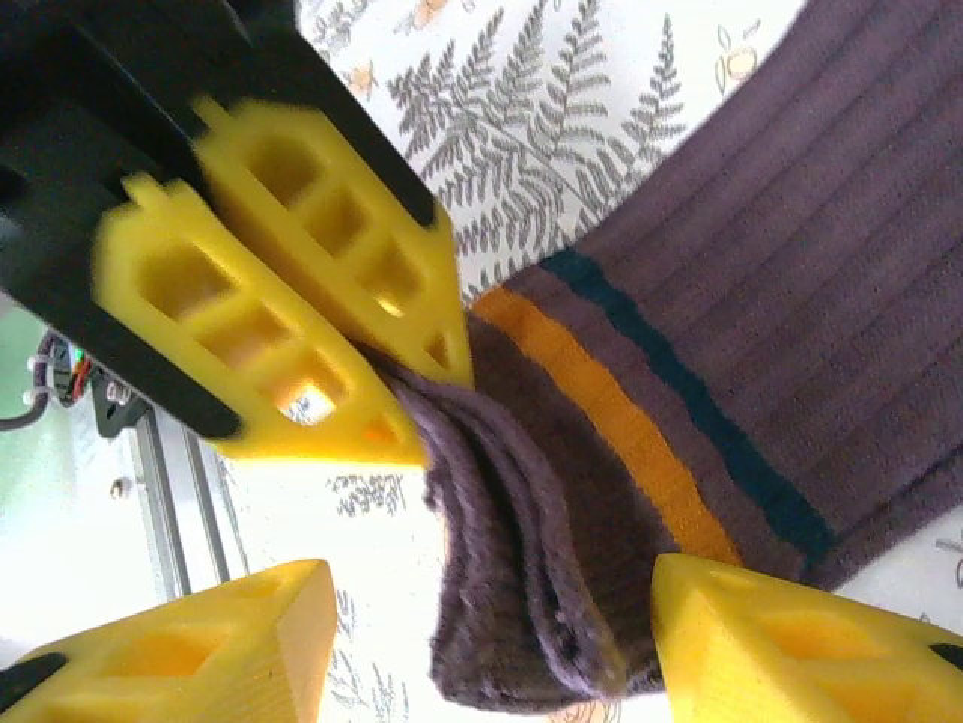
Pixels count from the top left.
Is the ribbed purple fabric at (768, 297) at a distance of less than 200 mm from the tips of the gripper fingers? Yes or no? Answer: Yes.
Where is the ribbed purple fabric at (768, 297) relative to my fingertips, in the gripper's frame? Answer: Right 64 mm; up 28 mm; forward 57 mm.
